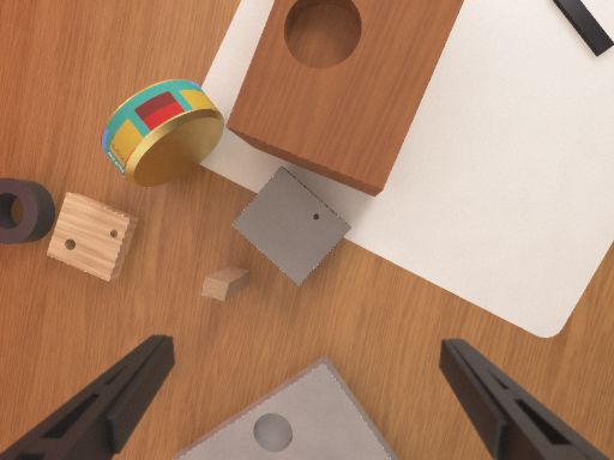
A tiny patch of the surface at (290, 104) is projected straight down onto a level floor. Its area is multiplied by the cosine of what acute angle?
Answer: 0 degrees.
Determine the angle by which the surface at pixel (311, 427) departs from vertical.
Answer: 90 degrees.
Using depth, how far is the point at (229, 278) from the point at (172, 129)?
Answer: 110 mm.
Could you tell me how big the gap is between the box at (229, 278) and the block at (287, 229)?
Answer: 23 mm.
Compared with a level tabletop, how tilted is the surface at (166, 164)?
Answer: 90 degrees.
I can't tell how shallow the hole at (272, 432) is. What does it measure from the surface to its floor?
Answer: 10 mm.
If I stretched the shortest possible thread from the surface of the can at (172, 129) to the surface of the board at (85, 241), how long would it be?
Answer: 41 mm.
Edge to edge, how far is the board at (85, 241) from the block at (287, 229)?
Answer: 92 mm.
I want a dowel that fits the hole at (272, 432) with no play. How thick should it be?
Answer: 33 mm.
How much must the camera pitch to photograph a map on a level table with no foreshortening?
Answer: 7 degrees.
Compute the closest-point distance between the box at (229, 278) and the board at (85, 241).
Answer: 94 mm.
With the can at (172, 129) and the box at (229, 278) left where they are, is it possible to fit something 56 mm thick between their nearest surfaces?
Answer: Yep.
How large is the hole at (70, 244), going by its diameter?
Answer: 10 mm.
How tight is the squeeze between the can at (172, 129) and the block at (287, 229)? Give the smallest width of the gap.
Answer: 53 mm.
